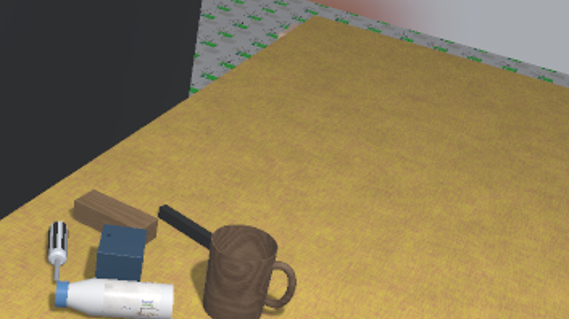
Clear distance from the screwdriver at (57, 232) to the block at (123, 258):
4 cm
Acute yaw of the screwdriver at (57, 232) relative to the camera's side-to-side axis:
78 degrees
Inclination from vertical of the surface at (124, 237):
90 degrees
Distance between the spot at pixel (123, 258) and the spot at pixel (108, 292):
5 cm
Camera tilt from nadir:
64 degrees
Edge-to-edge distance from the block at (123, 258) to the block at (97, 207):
4 cm
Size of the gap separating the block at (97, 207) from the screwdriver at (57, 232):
4 cm
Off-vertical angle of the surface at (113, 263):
1 degree
